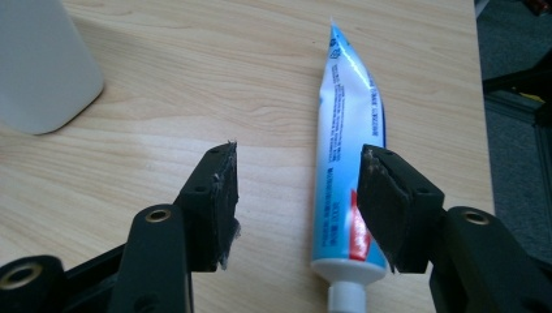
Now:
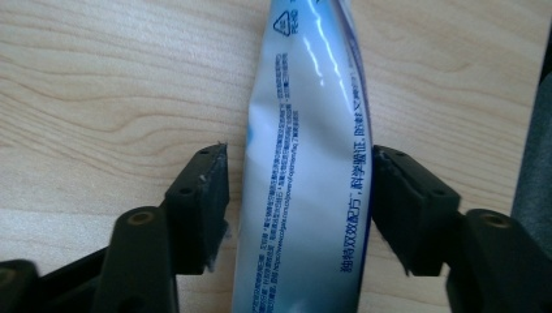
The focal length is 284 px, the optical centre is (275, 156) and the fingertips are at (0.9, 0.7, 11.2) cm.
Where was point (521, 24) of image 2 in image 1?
[462, 75]
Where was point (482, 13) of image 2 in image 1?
[437, 71]
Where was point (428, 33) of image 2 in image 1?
[408, 78]
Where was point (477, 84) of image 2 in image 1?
[444, 99]
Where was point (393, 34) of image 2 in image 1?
[389, 78]
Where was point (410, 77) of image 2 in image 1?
[402, 96]
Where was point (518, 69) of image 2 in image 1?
[469, 94]
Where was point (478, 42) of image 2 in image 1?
[439, 82]
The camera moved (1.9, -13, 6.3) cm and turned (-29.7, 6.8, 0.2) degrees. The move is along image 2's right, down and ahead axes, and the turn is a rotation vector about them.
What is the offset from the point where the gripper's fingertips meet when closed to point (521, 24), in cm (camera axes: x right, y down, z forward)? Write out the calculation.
Match in image 1: (462, 75)
Lens distortion: small
Without the rotation = (462, 75) rotated by (29.7, -6.8, -0.2) degrees = (471, -117)
Shift in y = -117 - 24 = -141 px
Pixels from centre = -117 - 156 = -273 px
Depth = (focal length × move down - pixels from centre × move ahead) / shift = (284 × (-13) - (-273) × 6.3) / (-141) = (-3692 - (-1719.9)) / (-141) = -1972.1 / (-141) = 14.0 cm
Right of the camera = (x - centre x) × depth / focal length = (521 - 275) × 14.0 / 284 = 12.1 cm
Down from the camera = (y - centre y) × depth / focal length = (24 - 156) × 14.0 / 284 = -6.5 cm
From the fingertips = (right, down, depth) - fingertips = (12.1, -6.5, 14.0) - (0.9, 0.7, 11.2) = (11.2, -7.2, 2.8) cm
If I closed now, would that point be between the fingertips? no
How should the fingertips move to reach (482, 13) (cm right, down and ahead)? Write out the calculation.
Match in image 1: (437, 71)
Lens distortion: small
Without the rotation = (437, 71) rotated by (29.7, -6.8, -0.2) degrees = (443, -126)
Shift in y = -126 - 13 = -139 px
Pixels from centre = -126 - 156 = -282 px
Depth = (focal length × move down - pixels from centre × move ahead) / shift = (284 × (-13) - (-282) × 6.3) / (-139) = (-3692 - (-1776.6)) / (-139) = -1915.4 / (-139) = 13.8 cm
Right of the camera = (x - centre x) × depth / focal length = (482 - 275) × 13.8 / 284 = 10.1 cm
Down from the camera = (y - centre y) × depth / focal length = (13 - 156) × 13.8 / 284 = -6.9 cm
From the fingertips = (right, down, depth) - fingertips = (10.1, -6.9, 13.8) - (0.9, 0.7, 11.2) = (9.2, -7.6, 2.6) cm
If I closed now, would that point be between the fingertips? no
